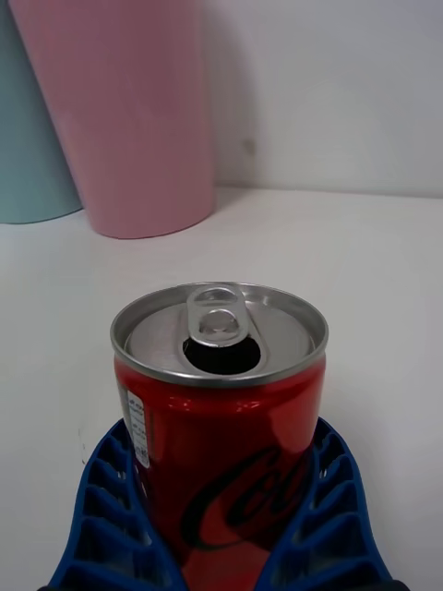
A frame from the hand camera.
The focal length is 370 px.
Prompt: Report the depth difference of point (105, 240) with respect to point (166, 63). Give it in centimeters. Digits only.
Response: 8.3

Prompt: Point (365, 24) nearer to the lens than point (227, 123)? Reply YES or NO.
Response: YES

Prompt: Point (235, 207) is it farther from camera than point (72, 255)? Reply YES or NO.
Response: YES

Prompt: How far into the scene is point (417, 26), counting from the camera? Give it in centimeters. Digits only.
Response: 31.4

